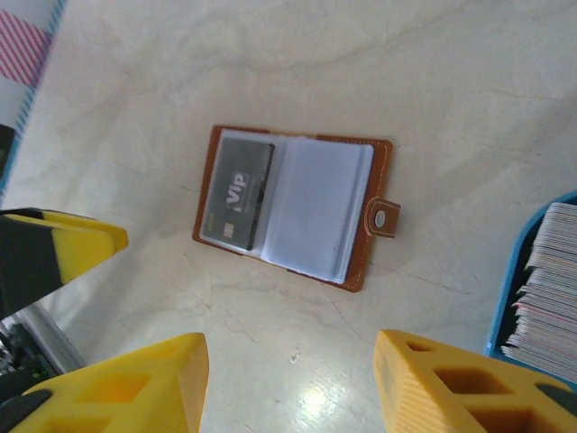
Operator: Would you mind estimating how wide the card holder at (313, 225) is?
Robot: Best guess: 4.0 inches.
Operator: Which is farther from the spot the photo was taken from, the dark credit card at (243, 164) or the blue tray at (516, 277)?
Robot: It would be the dark credit card.
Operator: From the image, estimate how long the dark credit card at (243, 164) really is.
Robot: It comes to about 3.3 inches.
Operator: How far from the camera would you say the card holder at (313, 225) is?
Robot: It's roughly 9.9 inches from the lens.
